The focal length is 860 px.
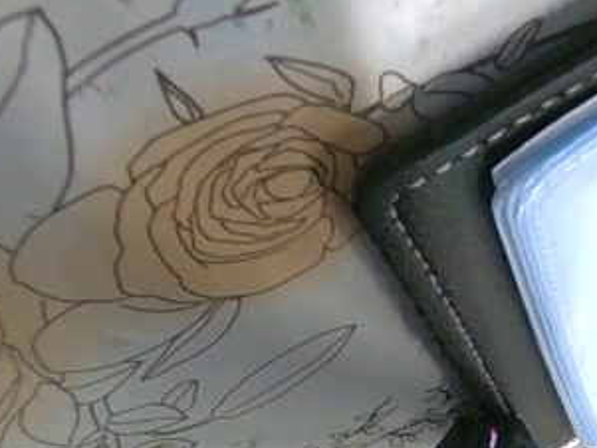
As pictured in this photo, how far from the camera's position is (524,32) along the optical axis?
0.083 m

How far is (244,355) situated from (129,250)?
0.079ft

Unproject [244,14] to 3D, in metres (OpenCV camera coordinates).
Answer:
(-0.004, -0.016, 0.070)

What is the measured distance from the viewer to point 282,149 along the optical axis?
0.082 metres

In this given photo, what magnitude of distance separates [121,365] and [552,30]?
0.185 ft

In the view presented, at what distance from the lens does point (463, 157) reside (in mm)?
84

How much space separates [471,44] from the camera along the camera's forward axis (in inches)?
3.20

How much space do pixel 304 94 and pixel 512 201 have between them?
2.4cm

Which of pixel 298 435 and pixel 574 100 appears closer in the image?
pixel 574 100

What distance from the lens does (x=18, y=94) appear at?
0.224 ft

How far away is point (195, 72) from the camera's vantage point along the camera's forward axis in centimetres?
7.2

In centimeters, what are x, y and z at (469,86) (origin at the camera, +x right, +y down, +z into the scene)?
(1.7, -1.4, 8.5)

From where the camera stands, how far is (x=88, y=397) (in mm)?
96

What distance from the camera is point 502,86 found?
0.087 metres

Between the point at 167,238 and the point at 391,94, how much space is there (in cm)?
2.5

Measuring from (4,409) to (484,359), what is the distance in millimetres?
58

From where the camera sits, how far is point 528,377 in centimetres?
12.2

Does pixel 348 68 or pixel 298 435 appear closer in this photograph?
pixel 348 68

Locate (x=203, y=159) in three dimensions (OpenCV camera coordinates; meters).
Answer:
(-0.008, -0.005, 0.079)
